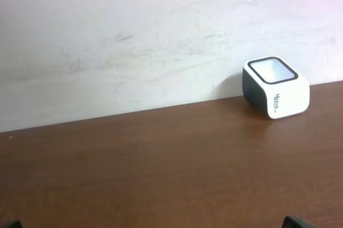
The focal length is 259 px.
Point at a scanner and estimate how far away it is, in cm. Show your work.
Location: (277, 86)
Endpoints: (242, 88), (309, 88)
Size in pixels = 309 - 242 = 67 px
Actual size ≈ 12.7 cm
Depth = focal length * actual size / size in pixels = 259 * 12.7 / 67 = 49.1 cm
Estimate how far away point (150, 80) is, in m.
0.598
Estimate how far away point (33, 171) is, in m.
0.464
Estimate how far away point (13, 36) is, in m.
0.540
